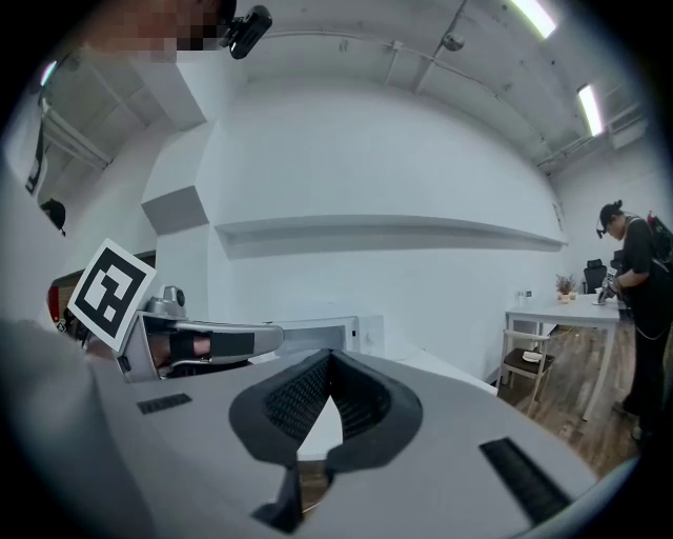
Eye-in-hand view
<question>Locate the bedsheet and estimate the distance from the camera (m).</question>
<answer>bedsheet not found</answer>
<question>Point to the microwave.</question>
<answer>(x=342, y=334)</answer>
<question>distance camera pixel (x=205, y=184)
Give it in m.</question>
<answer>~0.586 m</answer>
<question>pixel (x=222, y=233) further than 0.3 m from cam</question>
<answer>yep</answer>
